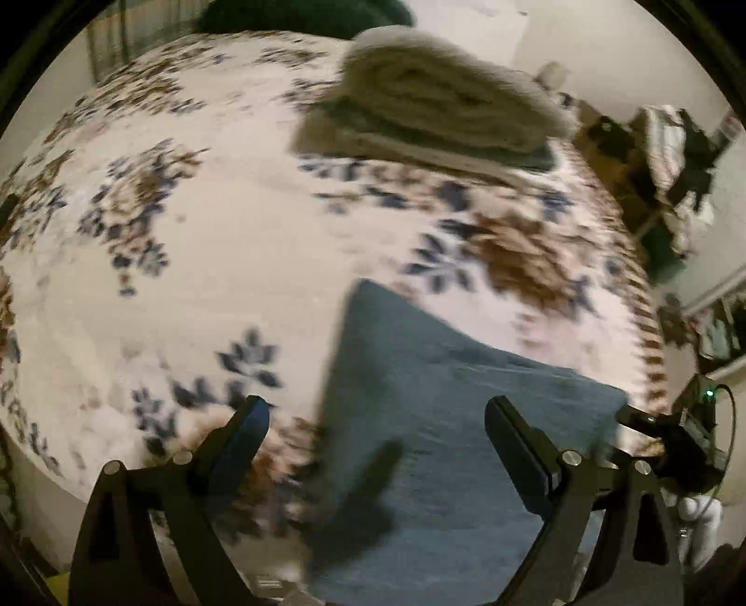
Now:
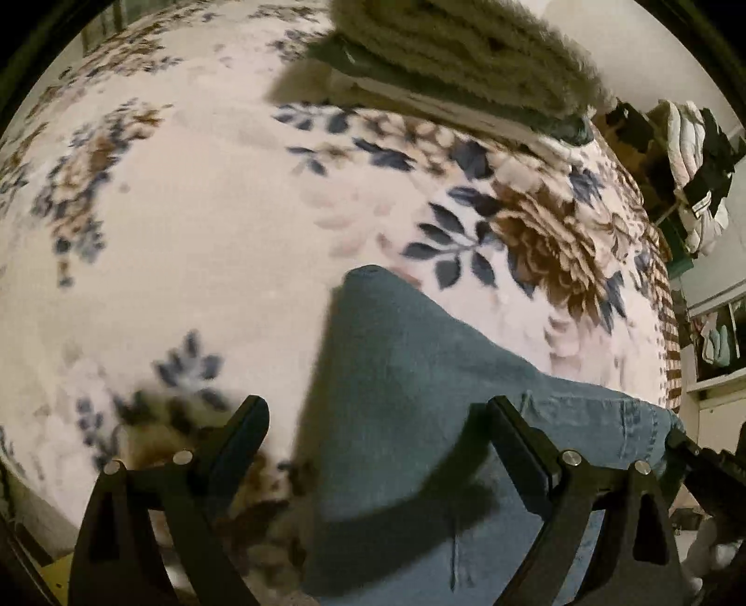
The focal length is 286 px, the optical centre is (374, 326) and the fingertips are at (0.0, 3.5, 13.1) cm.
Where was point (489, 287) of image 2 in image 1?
[471, 293]
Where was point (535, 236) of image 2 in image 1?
[505, 252]
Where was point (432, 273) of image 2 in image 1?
[426, 285]
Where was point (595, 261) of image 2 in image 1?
[562, 267]
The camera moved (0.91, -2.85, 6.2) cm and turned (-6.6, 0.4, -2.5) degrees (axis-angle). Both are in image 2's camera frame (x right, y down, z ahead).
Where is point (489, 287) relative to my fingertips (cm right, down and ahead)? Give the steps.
Same point in image 1: (471, 293)
Lens distortion: small
With the camera's turn undone = (471, 293) rotated by (6.6, -0.4, 2.5) degrees = (473, 263)
Shift in y = 263 - 287 = -24 px
Pixels from centre = 263 - 326 = -63 px
Depth = (focal length * move down - pixels from centre * move ahead) / shift = (286 * (-2.85) - (-63) * 6.2) / (-24) = (-815.1 - (-390.6)) / (-24) = -424.5 / (-24) = 17.7 cm
Right of the camera: about 7.6 cm
Down from the camera: about -2.6 cm
Offset = (right, down, depth) - fingertips = (7.6, -2.6, 17.7) - (0.0, 3.5, 13.1) = (7.6, -6.1, 4.6) cm
Between the fingers? no
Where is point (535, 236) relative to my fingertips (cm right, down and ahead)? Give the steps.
Same point in image 1: (505, 252)
Lens distortion: too large to triangulate
Depth: about 19.9 cm
Right of the camera: about 13.1 cm
Down from the camera: about -7.4 cm
Offset = (right, down, depth) - fingertips = (13.1, -7.4, 19.9) - (0.0, 3.5, 13.1) = (13.1, -10.9, 6.8) cm
Between the fingers? no
